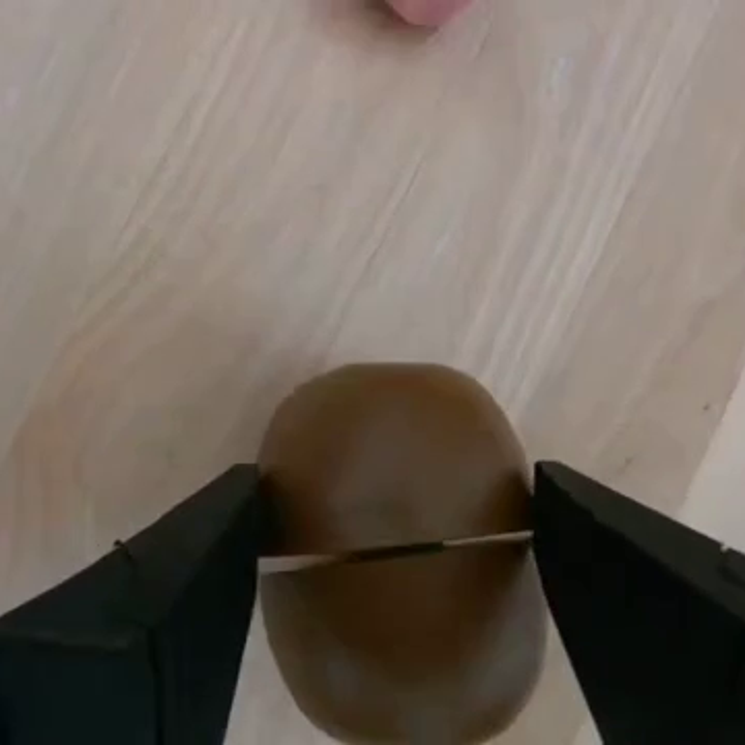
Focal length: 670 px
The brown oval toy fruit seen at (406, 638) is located 1 in from the end effector's fingertips.
